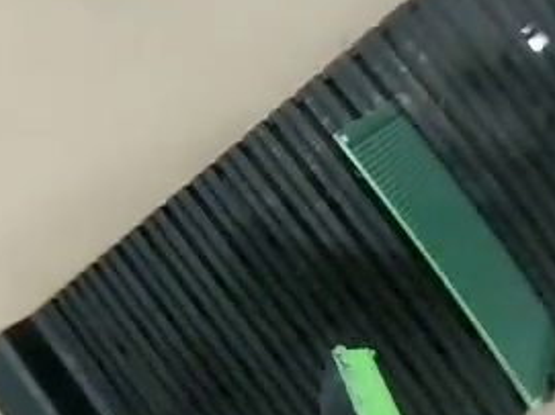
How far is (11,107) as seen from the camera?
1.226 ft

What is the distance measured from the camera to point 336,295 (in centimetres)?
32.8

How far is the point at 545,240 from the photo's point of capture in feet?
1.01

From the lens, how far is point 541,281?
0.31 m

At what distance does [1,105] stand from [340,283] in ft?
0.66

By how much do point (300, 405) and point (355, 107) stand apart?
0.14 meters

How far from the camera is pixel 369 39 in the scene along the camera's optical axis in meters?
0.31

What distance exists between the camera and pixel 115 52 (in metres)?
0.36

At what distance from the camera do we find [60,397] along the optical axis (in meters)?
0.34

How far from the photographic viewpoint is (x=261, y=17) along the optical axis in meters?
0.34

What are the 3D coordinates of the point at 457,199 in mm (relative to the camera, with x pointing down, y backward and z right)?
(-3, -302, 75)

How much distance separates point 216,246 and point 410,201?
0.369 ft

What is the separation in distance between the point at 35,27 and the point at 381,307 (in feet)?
0.73

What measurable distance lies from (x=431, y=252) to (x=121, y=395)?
7.40 inches

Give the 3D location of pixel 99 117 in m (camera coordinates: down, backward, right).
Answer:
(-0.045, -0.364, -0.089)

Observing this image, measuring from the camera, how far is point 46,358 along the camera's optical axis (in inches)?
13.83

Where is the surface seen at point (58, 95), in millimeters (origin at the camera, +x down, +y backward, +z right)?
(-58, -367, -112)
